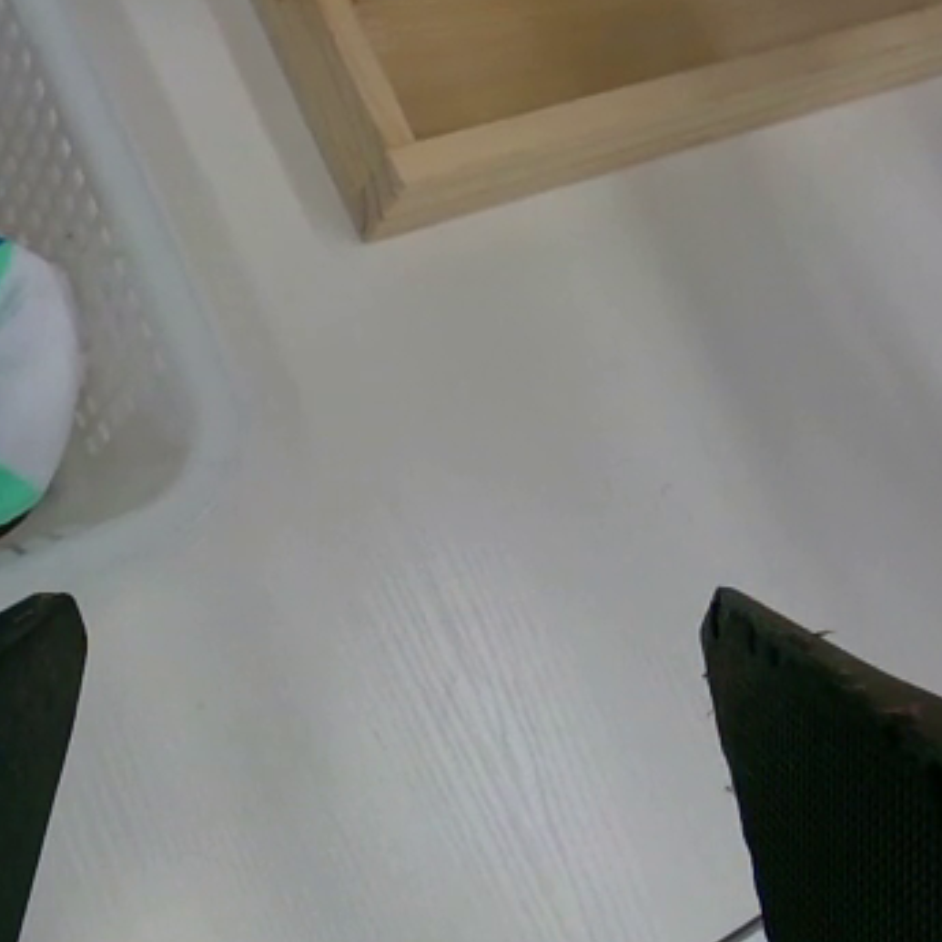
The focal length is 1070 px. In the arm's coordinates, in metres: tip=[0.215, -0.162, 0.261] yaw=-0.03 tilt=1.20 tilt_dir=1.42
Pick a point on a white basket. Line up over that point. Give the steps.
White basket: pixel (129, 345)
Spot straight below the gripper: (186, 740)
Offset right in the picture ~ -0.032 m
Offset up in the picture ~ 0.110 m
Picture right, in the arm's axes = (cos(yaw), sin(yaw)) = (cos(-0.03), sin(-0.03)) = (1.000, -0.030)
Picture up, in the arm's axes = (-sin(yaw), cos(yaw)) = (0.030, 1.000)
Move = offset right * picture right + offset up * picture up = -0.032 * (1.000, -0.030) + 0.110 * (0.030, 1.000) = (-0.029, 0.111) m
Goal = tip + move = (0.215, -0.162) + (-0.029, 0.111) = (0.186, -0.051) m
Length of the move = sqrt((-0.029)**2 + 0.111**2) = 0.115 m
Lined up to begin with (within 0.02 m)? 0.115 >= 0.02, so no
